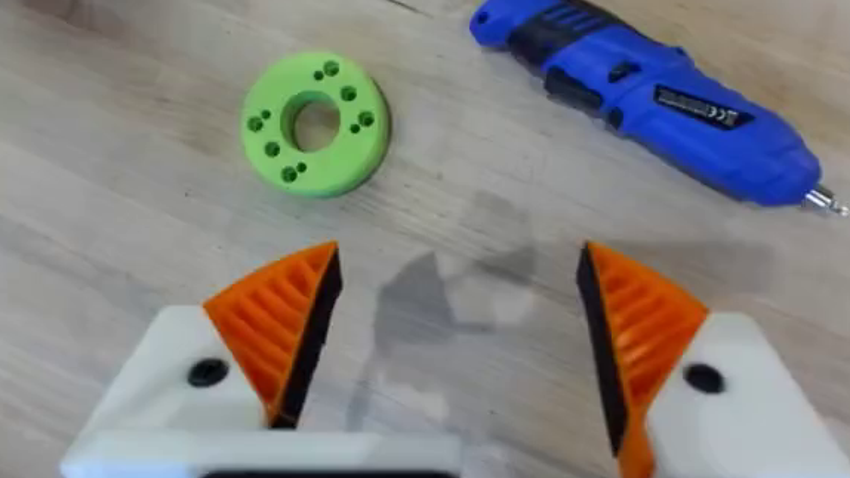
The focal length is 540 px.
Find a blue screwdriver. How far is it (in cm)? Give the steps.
Position in the image: (649, 91)
Edge pixels: (641, 145), (690, 59)
Apparent span = sqrt((690 - 641)**2 + (145 - 59)**2) = 99 px
True span ~ 4.9 cm
Distance = focal length * true span / apparent span = 540 * 4.9 / 99 = 26.7 cm
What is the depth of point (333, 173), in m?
0.325
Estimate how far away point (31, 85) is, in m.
0.372
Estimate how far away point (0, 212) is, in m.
0.370
